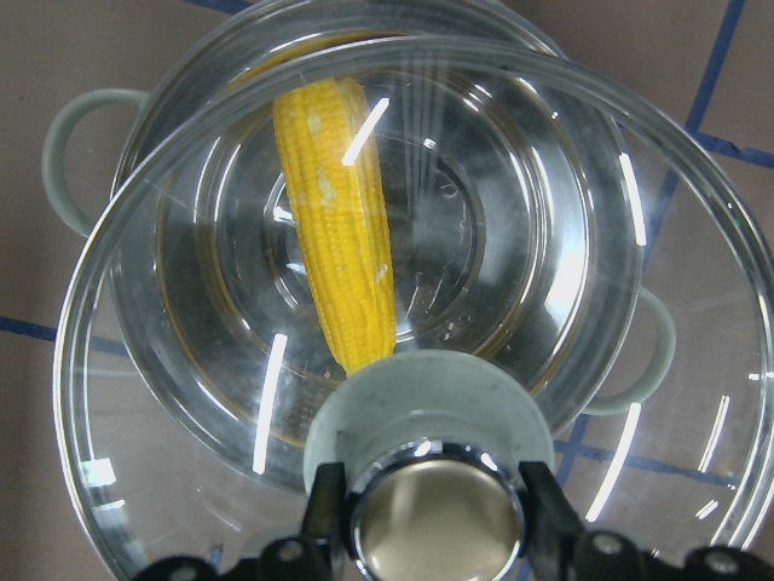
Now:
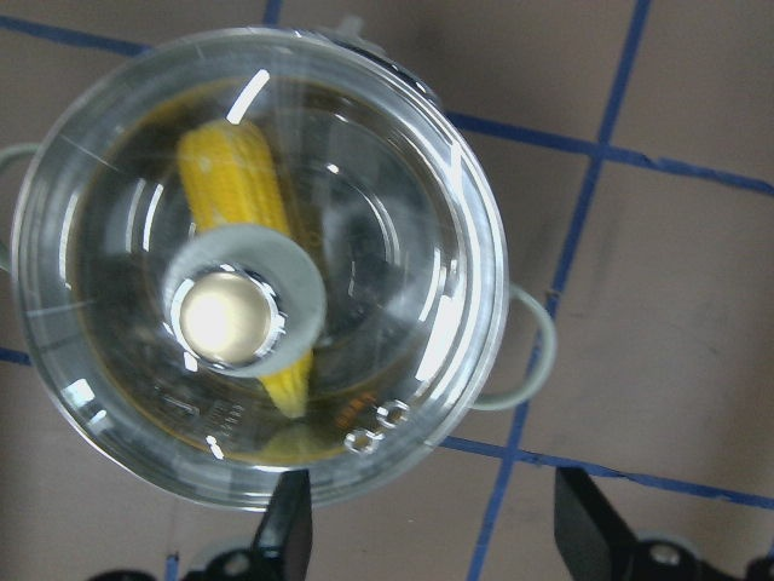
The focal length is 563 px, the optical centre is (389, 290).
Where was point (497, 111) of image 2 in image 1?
hidden
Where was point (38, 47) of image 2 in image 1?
out of view
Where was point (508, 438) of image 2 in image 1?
[576, 437]
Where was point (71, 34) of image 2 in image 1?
out of view
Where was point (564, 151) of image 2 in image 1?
hidden
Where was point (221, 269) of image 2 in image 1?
moved
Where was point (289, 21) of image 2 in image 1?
out of view
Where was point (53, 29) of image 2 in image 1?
out of view
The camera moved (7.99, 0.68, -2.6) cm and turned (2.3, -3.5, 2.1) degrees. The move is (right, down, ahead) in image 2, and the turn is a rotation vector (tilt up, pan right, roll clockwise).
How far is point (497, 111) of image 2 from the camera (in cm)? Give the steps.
In image 1: hidden, so can't triangulate
Depth ≈ 39.2 cm
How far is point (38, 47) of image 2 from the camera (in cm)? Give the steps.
In image 1: out of view, so can't triangulate
Depth ≈ 38.7 cm
